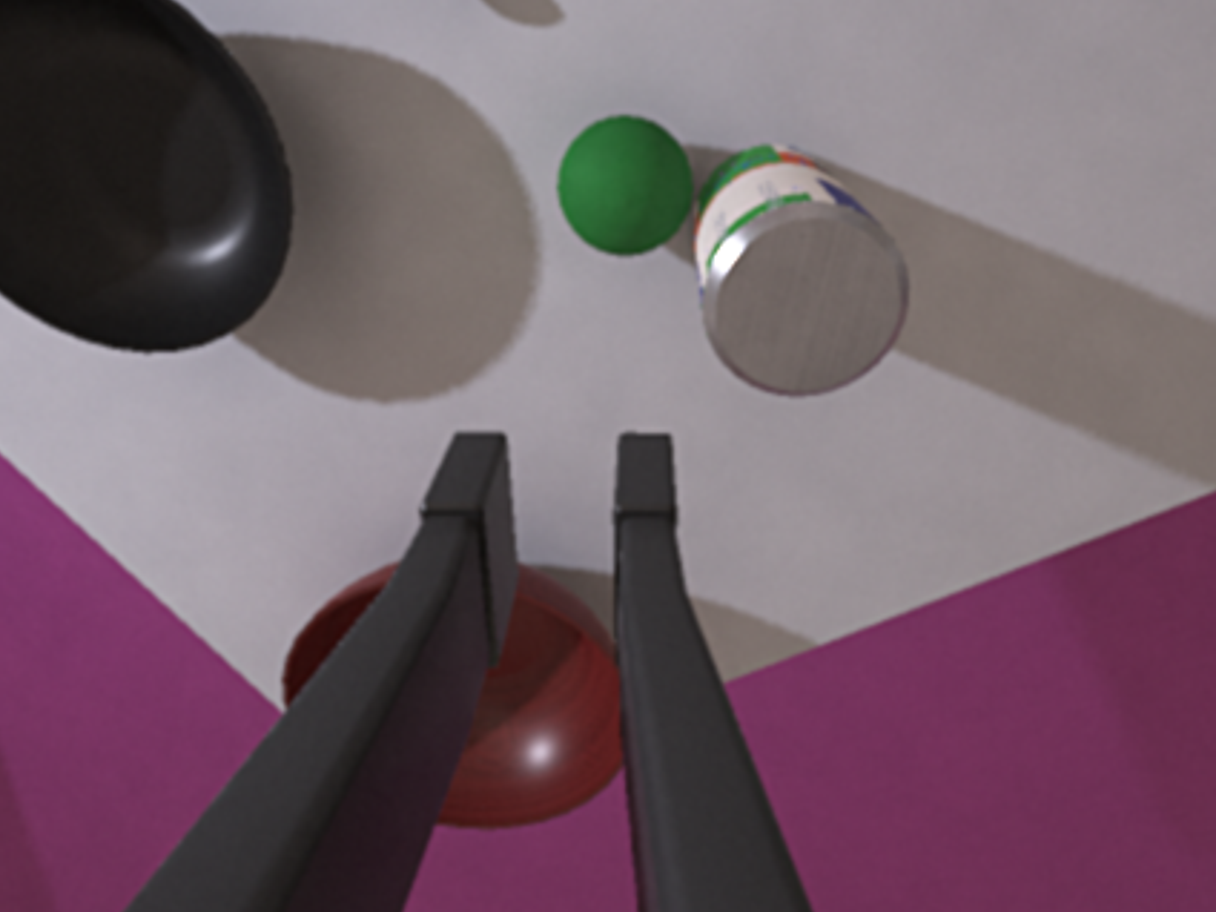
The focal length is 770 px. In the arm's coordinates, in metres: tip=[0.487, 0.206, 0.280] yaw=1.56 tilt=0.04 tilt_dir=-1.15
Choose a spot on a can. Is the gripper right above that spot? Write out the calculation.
Can: at (795, 273)
Where the gripper would land: (635, 187)
Offset right in the picture ≈ 0.052 m
Offset up in the picture ≈ -0.012 m
Picture right, in the arm's axes = (cos(yaw), sin(yaw)) = (cos(1.56), sin(1.56)) = (0.011, 1.000)
Picture up, in the arm's axes = (-sin(yaw), cos(yaw)) = (-1.000, 0.011)
Move = offset right × picture right + offset up × picture up = 0.052 × (0.011, 1.000) + (-0.012) × (-1.000, 0.011) = (0.013, 0.052) m
Goal = tip + move = (0.487, 0.206) + (0.013, 0.052) = (0.500, 0.258) m
Length of the move = √(0.013² + 0.052²) = 0.054 m
Lined up (within 0.02 m)? 0.054 ≥ 0.02, so no
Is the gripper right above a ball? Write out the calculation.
Ball: at (626, 184)
Where the gripper would land: (635, 187)
Offset right in the picture ≈ -0.004 m
Offset up in the picture ≈ 0.001 m
Picture right, in the arm's axes = (cos(yaw), sin(yaw)) = (cos(1.56), sin(1.56)) = (0.011, 1.000)
Picture up, in the arm's axes = (-sin(yaw), cos(yaw)) = (-1.000, 0.011)
Move = offset right × picture right + offset up × picture up = -0.004 × (0.011, 1.000) + 0.001 × (-1.000, 0.011) = (-0.001, -0.004) m
Goal = tip + move = (0.487, 0.206) + (-0.001, -0.004) = (0.486, 0.202) m
Length of the move = √((-0.001)² + (-0.004)²) = 0.004 m
Lined up (within 0.02 m)? 0.004 < 0.02, so yes
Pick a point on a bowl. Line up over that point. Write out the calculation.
Bowl: at (93, 150)
Where the gripper would land: (635, 187)
Offset right in the picture ≈ -0.247 m
Offset up in the picture ≈ 0.002 m
Picture right, in the arm's axes = (cos(yaw), sin(yaw)) = (cos(1.56), sin(1.56)) = (0.011, 1.000)
Picture up, in the arm's axes = (-sin(yaw), cos(yaw)) = (-1.000, 0.011)
Move = offset right × picture right + offset up × picture up = -0.247 × (0.011, 1.000) + 0.002 × (-1.000, 0.011) = (-0.005, -0.247) m
Goal = tip + move = (0.487, 0.206) + (-0.005, -0.247) = (0.482, -0.041) m
Length of the move = √((-0.005)² + (-0.247)²) = 0.247 m
Lined up before the move (within 0.02 m)? 0.247 ≥ 0.02, so no
